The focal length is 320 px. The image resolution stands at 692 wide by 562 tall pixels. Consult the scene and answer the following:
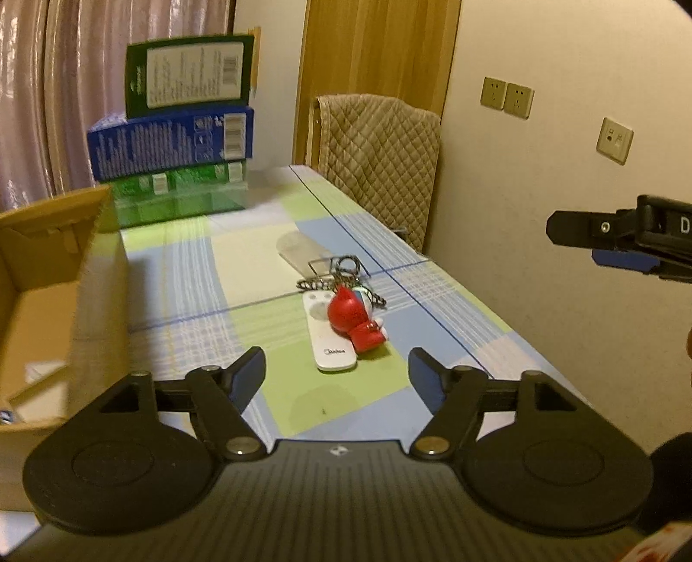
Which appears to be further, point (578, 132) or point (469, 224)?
point (469, 224)

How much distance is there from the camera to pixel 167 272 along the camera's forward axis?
1.316 ft

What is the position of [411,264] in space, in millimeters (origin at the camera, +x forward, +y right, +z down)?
(484, 110, -15)

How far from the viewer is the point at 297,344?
0.33 metres

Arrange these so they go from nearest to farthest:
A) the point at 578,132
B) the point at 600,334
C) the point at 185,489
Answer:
the point at 185,489
the point at 578,132
the point at 600,334

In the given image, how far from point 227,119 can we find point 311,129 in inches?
12.52

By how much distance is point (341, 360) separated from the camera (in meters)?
0.31

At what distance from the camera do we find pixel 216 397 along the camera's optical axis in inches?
3.12

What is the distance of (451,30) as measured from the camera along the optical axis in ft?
2.45

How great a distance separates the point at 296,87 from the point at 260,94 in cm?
28.6

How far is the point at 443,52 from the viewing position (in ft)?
2.58

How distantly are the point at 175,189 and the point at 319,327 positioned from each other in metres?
0.35

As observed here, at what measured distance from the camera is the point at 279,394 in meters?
0.28

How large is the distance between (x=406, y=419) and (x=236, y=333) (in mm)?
197

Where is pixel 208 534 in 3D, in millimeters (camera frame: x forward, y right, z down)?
(35, -21, 41)

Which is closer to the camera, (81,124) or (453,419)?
(453,419)

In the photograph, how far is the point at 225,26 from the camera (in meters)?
1.04

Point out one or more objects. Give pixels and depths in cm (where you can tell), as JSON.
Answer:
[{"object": "open cardboard box", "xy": [48, 303]}, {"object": "white remote control", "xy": [329, 333], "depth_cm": 33.1}, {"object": "keychain", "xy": [342, 277]}, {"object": "checked tablecloth", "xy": [182, 268], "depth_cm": 41.3}]
